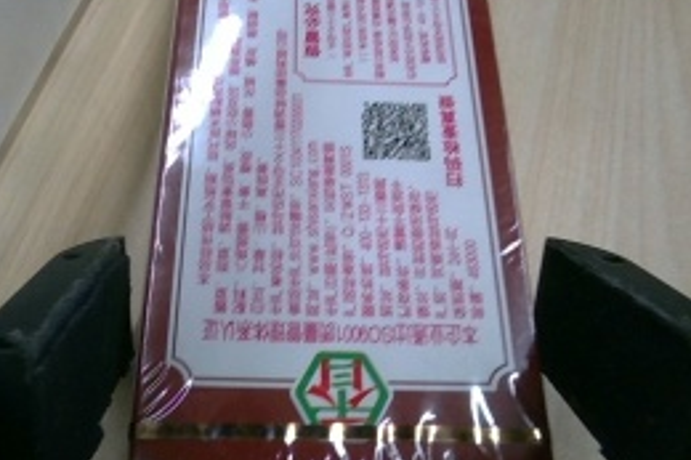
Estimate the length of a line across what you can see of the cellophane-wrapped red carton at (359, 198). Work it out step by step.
Physical size ≈ 5.7 cm
Endpoints: (155, 198), (514, 198)
Apparent size = 514 - 155 = 359 px
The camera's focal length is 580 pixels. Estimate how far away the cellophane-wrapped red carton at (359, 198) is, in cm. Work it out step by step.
Depth = focal length × physical size / apparent size = 580 × 5.7 / 359 = 9.2 cm
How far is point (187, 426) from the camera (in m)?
0.079
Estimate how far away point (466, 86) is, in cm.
10.1
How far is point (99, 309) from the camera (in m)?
0.074
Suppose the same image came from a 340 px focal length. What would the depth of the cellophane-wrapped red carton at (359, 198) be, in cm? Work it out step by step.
Depth = focal length × physical size / apparent size = 340 × 5.7 / 359 = 5.4 cm
